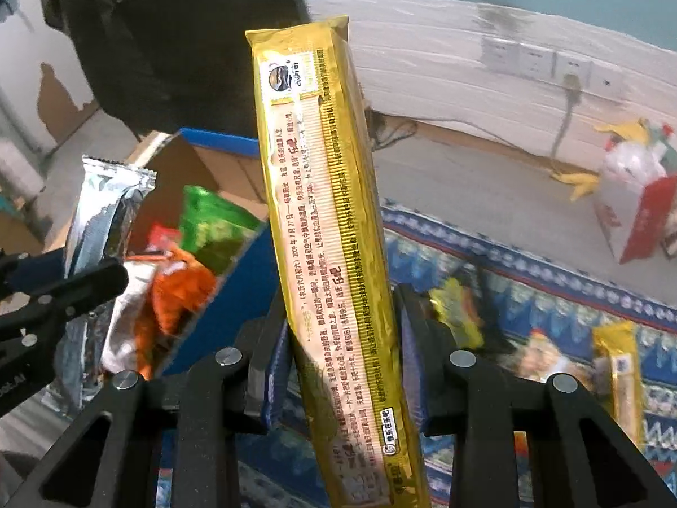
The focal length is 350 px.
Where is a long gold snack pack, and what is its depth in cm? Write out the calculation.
Pixel: (330, 236)
Endpoints: (283, 299), (388, 281)
Apparent size = √((388 - 283)² + (299 - 281)²) = 107 px
True size ≈ 2.9 cm
Depth = focal length · true size / apparent size = 350 · 2.9 / 107 = 9.5 cm
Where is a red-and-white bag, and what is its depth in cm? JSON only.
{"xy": [637, 202], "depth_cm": 46.5}
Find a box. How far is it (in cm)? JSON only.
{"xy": [192, 168], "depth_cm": 42.6}
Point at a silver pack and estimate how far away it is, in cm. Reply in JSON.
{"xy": [101, 207], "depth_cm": 15.2}
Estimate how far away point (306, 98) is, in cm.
9.8
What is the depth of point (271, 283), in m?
0.274
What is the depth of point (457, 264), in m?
0.304
